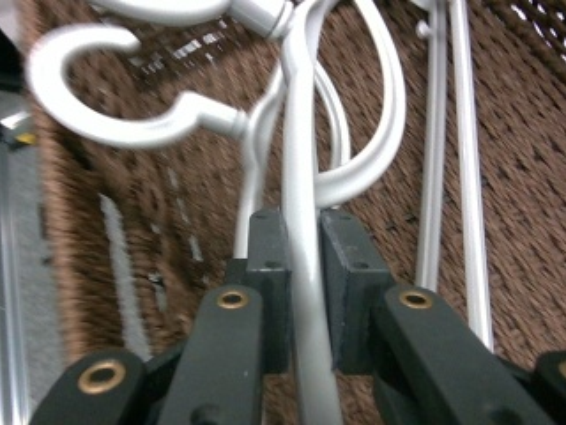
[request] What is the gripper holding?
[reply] A white hanger
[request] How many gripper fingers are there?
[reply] There are two gripper fingers.
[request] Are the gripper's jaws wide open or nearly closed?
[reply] Nearly closed
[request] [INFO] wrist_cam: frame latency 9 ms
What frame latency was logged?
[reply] 9 ms
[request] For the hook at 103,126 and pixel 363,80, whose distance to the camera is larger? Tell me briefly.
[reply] Pixel 363,80 is farther.
